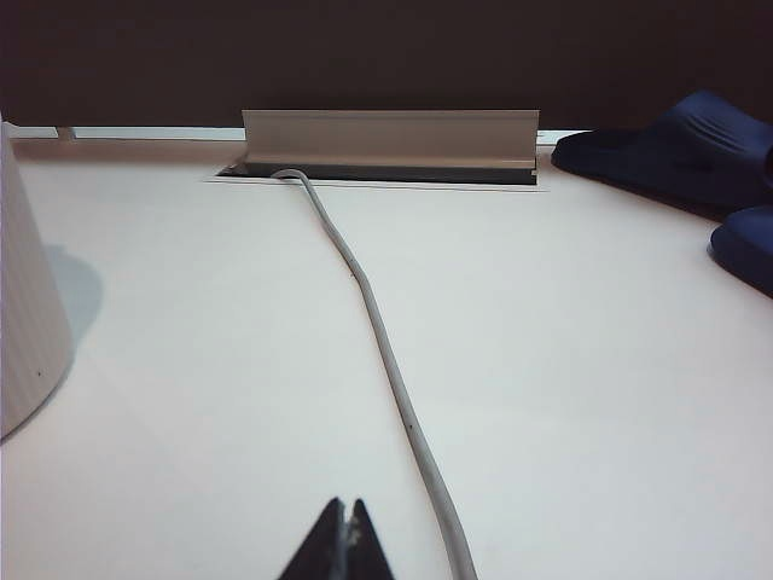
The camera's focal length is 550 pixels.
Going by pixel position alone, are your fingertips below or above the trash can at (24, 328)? Below.
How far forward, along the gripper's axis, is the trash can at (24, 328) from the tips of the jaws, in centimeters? Approx. 17.9cm.
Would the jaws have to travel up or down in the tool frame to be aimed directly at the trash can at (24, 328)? Down.
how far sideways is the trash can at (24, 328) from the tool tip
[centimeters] 19.6cm left.
